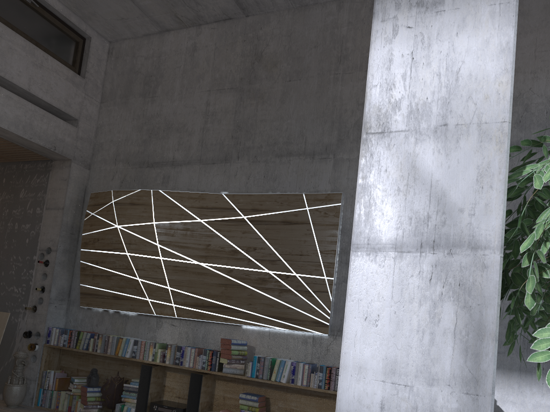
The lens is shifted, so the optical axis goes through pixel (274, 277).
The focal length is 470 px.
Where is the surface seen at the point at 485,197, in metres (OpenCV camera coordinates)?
(0.56, -0.21, 1.26)

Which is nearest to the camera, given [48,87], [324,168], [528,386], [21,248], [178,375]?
[528,386]

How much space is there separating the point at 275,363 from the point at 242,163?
2.41 m

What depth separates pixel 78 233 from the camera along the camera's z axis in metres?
6.45

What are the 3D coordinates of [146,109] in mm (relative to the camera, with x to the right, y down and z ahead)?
(-1716, -2249, 6309)

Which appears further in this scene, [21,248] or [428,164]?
[21,248]

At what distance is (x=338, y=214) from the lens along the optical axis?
5.00 m

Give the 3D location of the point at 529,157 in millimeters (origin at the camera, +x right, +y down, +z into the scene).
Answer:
(824, -386, 1526)

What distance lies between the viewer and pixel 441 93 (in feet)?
4.42

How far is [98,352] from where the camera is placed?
569 cm

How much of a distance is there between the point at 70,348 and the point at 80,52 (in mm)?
3985

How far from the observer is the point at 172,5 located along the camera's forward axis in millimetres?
5797

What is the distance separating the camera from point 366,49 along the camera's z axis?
516 centimetres

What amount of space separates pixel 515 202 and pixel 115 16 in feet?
17.7

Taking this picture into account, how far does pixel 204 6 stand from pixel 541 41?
3.78 meters

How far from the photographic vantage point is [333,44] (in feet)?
17.5

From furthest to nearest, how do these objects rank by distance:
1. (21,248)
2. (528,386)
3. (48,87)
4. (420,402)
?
1. (21,248)
2. (48,87)
3. (528,386)
4. (420,402)

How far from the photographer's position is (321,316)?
4.92 metres

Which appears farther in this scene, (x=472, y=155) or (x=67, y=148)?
(x=67, y=148)

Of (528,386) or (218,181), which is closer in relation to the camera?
(528,386)

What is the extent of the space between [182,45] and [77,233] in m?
2.89

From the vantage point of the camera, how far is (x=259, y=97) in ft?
18.5

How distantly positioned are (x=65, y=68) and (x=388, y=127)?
605cm
